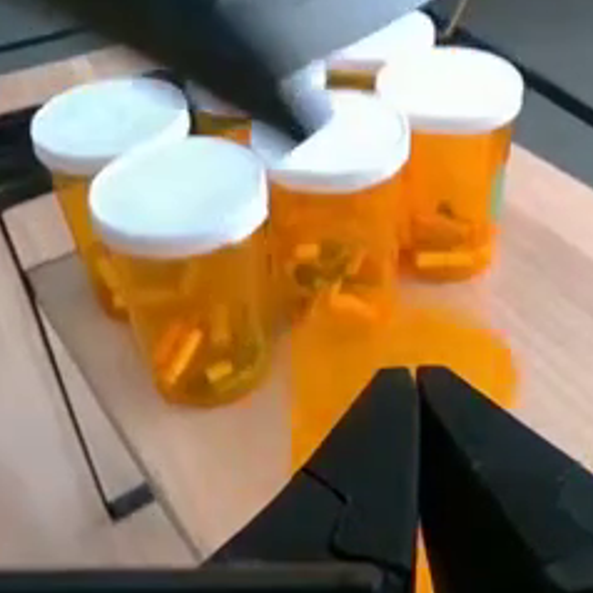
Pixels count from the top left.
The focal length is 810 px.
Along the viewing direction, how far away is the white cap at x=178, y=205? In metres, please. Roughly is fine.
It's 0.20 m away.

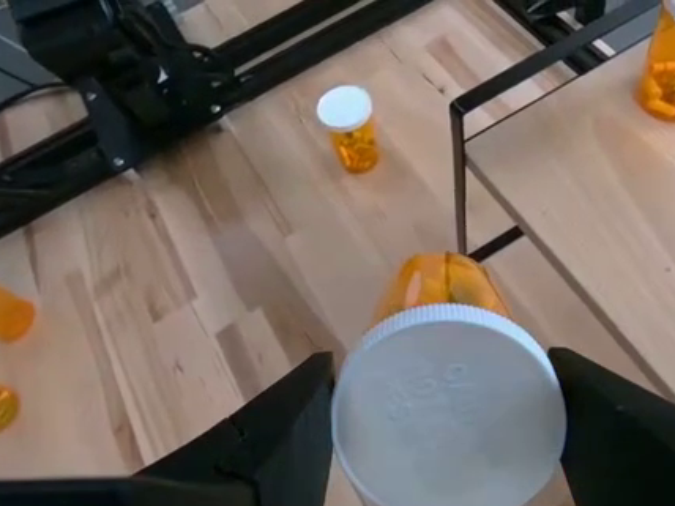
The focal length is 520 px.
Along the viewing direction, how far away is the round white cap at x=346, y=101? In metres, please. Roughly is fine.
It's 0.42 m away.

